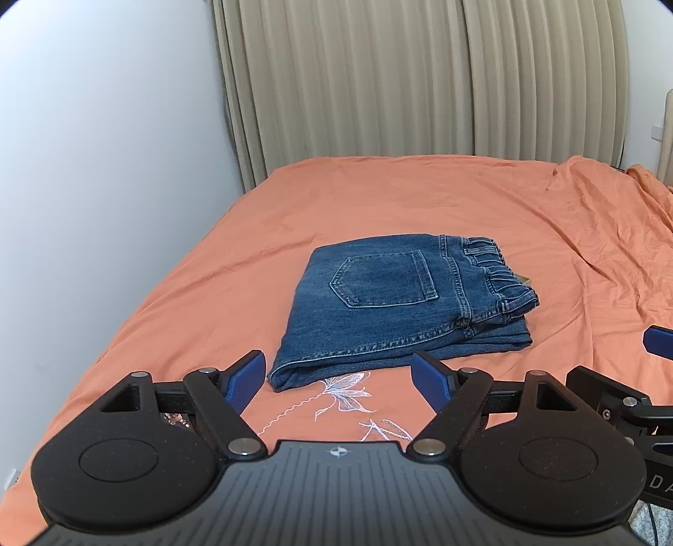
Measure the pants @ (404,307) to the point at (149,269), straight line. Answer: 111.4 cm
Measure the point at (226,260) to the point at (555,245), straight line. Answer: 47.4 cm
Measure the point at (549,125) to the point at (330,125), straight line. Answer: 125.6 cm
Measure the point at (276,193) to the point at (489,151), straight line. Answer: 130.5 cm
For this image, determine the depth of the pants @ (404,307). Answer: 24.2 cm
